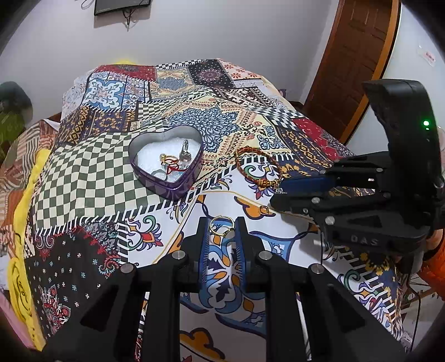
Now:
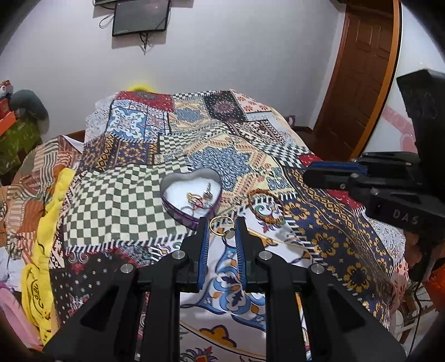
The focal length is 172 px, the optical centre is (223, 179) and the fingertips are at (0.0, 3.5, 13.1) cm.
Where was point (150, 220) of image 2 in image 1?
[118, 191]
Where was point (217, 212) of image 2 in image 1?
[198, 177]
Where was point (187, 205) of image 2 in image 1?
[160, 169]
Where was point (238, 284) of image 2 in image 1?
[224, 270]
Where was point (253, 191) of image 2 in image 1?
[241, 149]
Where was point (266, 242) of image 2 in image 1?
[259, 212]
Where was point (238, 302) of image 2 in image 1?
[225, 296]
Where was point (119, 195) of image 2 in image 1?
[87, 166]
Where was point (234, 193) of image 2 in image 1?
[218, 154]
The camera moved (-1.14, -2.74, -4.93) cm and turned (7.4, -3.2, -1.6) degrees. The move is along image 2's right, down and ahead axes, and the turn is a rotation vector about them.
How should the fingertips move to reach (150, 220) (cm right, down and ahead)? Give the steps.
Same point in image 1: (118, 191)
Lens distortion: too large to triangulate
Depth by eye ≈ 24.4 cm
Right of the camera ≈ -11.3 cm
Down from the camera ≈ 6.4 cm
Offset = (right, down, depth) - fingertips = (-11.3, 6.4, 24.4) - (0.0, 3.5, 13.1) = (-11.3, 2.9, 11.3) cm
Is that point where the fingertips would close? no
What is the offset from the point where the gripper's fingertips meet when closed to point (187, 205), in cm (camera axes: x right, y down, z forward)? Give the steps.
Same point in image 1: (160, 169)
Lens distortion: too large to triangulate
Depth by eye ≈ 24.7 cm
Right of the camera ≈ -5.2 cm
Down from the camera ≈ 3.9 cm
Offset = (right, down, depth) - fingertips = (-5.2, 3.9, 24.7) - (0.0, 3.5, 13.1) = (-5.2, 0.4, 11.6) cm
Is that point where the fingertips would close? no
